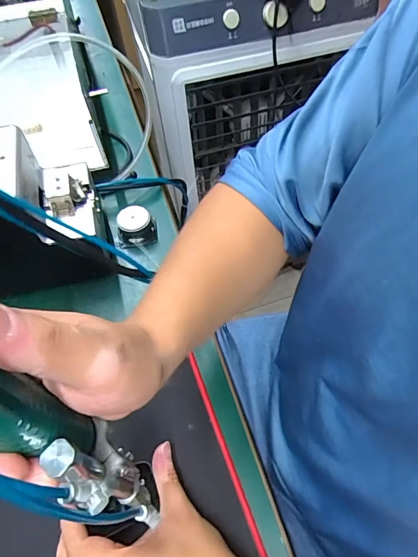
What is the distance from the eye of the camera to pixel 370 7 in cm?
66.8

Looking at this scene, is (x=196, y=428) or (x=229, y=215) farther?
(x=196, y=428)

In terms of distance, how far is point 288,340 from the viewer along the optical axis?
17.51 inches

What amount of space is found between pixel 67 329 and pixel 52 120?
0.55 m

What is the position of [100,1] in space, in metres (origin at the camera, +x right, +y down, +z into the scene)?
(-0.248, -0.639, 0.935)

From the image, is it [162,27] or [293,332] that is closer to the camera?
[293,332]

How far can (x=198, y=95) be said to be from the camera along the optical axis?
0.70 metres

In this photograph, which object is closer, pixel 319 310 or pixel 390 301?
pixel 390 301

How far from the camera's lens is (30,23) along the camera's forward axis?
55.7 cm

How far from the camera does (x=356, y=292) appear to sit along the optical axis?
276 millimetres

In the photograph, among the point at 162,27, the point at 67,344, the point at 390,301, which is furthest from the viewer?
the point at 162,27

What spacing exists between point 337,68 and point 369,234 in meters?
0.13

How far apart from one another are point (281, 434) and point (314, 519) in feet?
0.30

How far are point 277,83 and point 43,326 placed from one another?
69.9 centimetres

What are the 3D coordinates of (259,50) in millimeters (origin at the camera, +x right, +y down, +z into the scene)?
(86, -379, 663)

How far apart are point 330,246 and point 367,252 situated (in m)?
0.05

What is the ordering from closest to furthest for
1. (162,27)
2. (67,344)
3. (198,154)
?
(67,344) → (162,27) → (198,154)

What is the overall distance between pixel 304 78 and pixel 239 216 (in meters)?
0.52

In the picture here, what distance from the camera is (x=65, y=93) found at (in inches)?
24.39

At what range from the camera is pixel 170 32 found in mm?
613

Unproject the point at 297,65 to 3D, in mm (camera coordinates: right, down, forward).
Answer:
(157, -374, 698)

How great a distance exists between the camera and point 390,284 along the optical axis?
24.3 cm

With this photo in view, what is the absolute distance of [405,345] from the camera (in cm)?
23.1
